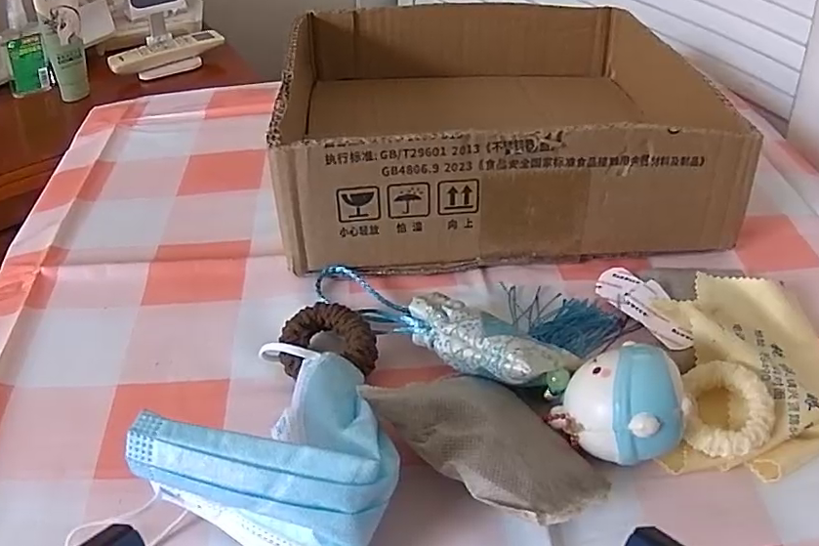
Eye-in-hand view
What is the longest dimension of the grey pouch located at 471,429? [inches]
3.1
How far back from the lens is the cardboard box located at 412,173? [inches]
13.3
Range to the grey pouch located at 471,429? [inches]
10.4
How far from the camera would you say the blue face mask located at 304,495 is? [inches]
9.0
